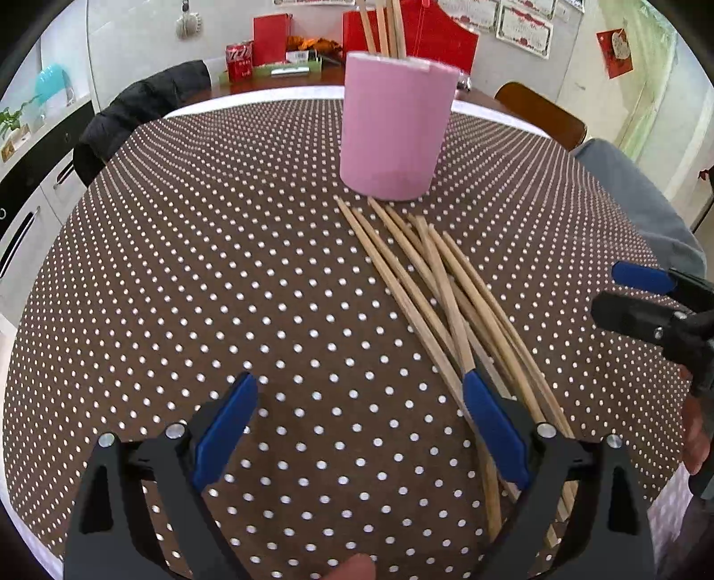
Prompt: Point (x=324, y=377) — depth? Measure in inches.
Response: 4.9 in from the camera.

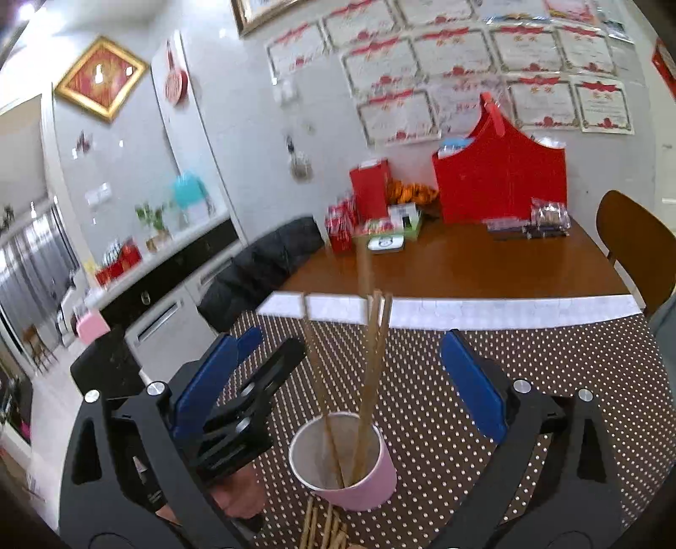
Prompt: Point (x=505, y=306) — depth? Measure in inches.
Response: 14.4 in from the camera.

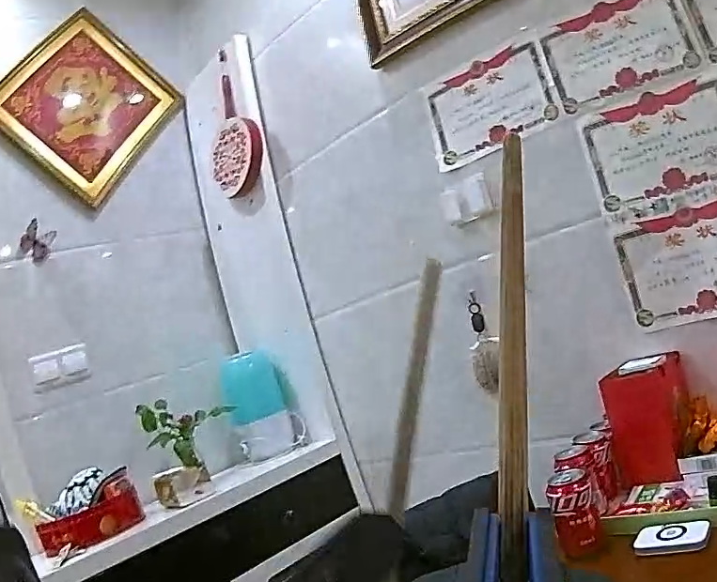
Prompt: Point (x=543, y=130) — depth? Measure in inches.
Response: 39.5 in from the camera.

